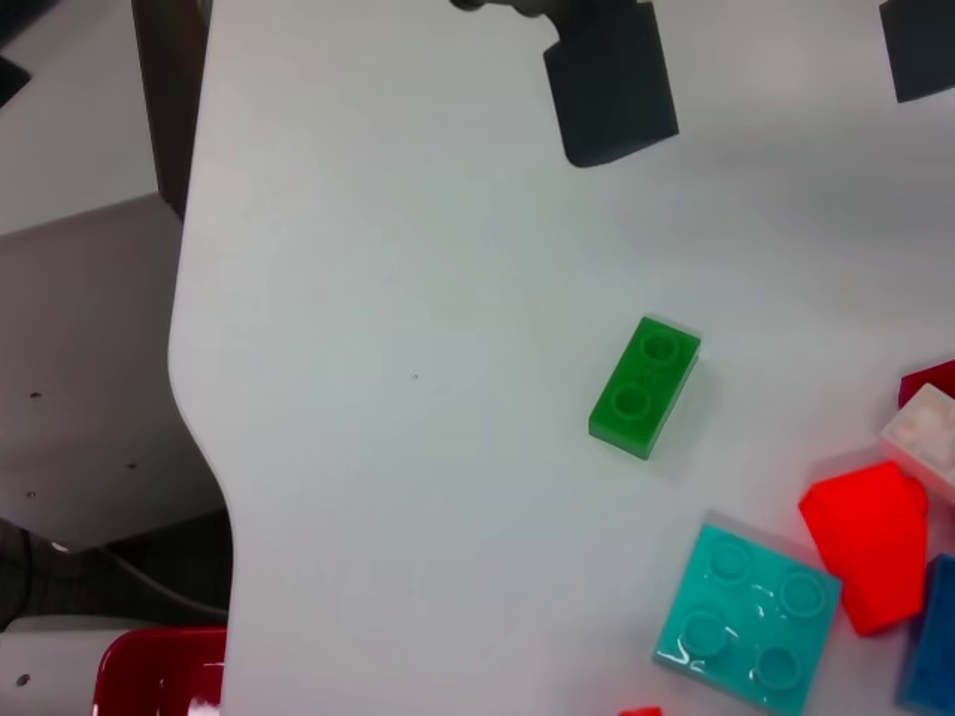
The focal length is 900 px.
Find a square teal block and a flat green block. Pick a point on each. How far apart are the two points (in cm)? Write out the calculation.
Square teal block: at (751, 612), depth: about 19.3 cm
Flat green block: at (645, 385), depth: about 21.6 cm
Difference in the image plane: about 5.1 cm
Depth difference = 21.6 - 19.3 = 2.3 cm
Straight-line distance = sqrt(difference in the image plane^2 + depth difference^2) = sqrt(5.1^2 + 2.3^2) = 5.6 cm
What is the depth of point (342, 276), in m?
0.25
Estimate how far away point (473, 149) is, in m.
0.26
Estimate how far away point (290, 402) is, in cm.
23.6
